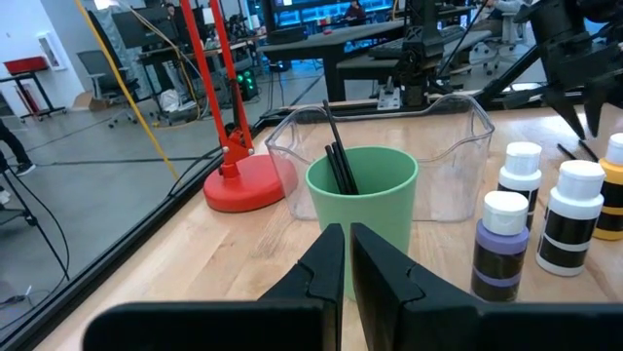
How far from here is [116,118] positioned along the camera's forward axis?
489.3cm

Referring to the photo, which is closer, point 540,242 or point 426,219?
point 540,242

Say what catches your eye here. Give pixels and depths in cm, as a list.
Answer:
- green cup (362,211): 21.6 cm

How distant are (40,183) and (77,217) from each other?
3.923ft

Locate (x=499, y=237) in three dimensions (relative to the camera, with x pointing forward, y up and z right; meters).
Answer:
(0.222, -0.042, 0.132)

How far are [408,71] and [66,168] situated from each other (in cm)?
398.3

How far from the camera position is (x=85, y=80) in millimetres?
5066

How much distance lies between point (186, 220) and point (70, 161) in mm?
4084

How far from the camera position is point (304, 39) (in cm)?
131.1

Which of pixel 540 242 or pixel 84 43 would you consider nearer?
pixel 540 242

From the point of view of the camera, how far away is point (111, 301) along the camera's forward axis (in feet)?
1.118

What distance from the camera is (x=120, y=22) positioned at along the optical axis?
3.659m

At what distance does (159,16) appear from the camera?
3.745 metres

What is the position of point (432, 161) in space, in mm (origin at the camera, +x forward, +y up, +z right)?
(321, 18, 121)

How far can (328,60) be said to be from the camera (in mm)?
1162

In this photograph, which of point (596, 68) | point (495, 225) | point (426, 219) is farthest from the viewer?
point (596, 68)

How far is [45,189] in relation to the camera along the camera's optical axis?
296.9cm

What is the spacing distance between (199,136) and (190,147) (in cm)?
34.3
